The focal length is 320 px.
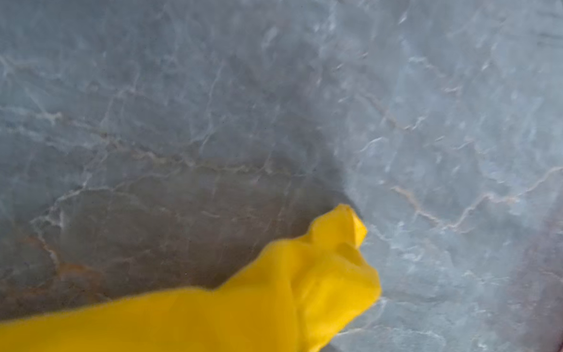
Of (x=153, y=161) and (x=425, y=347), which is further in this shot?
(x=425, y=347)

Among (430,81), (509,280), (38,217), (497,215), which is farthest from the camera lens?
(509,280)

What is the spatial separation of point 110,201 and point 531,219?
1.102ft

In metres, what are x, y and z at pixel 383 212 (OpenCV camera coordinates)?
(0.064, 0.021, 0.199)

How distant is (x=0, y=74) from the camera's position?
0.106 m

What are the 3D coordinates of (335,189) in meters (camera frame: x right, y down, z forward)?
(0.030, 0.008, 0.178)

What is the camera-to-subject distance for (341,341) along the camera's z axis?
0.213 metres

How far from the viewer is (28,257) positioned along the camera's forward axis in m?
0.122

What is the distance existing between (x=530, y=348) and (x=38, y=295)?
1.583 feet

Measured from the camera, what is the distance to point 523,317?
335mm

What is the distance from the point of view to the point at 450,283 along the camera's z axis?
0.831 feet

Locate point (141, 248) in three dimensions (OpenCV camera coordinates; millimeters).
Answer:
(-60, 30, 140)

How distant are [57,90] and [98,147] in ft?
0.071

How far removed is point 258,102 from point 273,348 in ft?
0.312

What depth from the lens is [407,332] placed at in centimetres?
24.5

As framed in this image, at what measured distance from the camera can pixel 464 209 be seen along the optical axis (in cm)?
23.6

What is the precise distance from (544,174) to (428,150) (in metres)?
0.156

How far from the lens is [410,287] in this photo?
0.760ft

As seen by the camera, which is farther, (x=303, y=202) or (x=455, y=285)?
(x=455, y=285)

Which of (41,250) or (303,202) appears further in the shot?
(303,202)

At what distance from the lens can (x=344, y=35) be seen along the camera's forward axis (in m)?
0.156

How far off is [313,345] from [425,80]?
14.7cm

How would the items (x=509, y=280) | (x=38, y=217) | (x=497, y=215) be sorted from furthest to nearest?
(x=509, y=280) > (x=497, y=215) > (x=38, y=217)
